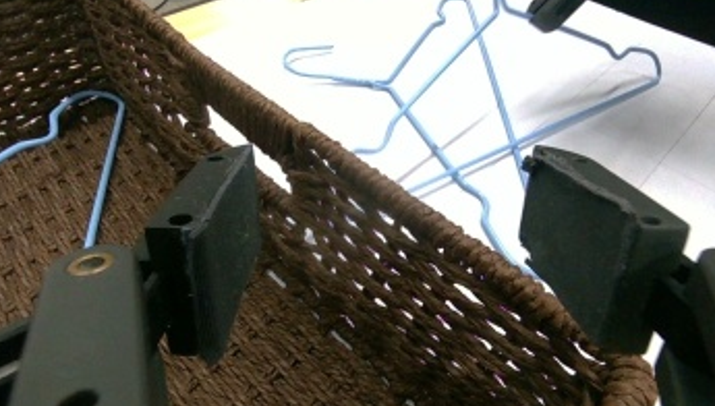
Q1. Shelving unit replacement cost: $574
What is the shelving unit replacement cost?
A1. $574

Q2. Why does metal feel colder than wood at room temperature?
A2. Metal conducts heat away from your skin faster than wood does.

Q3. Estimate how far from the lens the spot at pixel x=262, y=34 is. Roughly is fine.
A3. About 0.46 meters

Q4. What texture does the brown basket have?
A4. woven, with small gaps

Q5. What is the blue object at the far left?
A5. hanger

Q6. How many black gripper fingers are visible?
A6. two

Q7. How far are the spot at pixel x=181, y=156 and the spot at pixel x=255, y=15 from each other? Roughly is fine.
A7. About 0.30 meters

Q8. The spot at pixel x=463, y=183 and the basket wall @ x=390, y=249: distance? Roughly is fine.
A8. About 0.17 meters

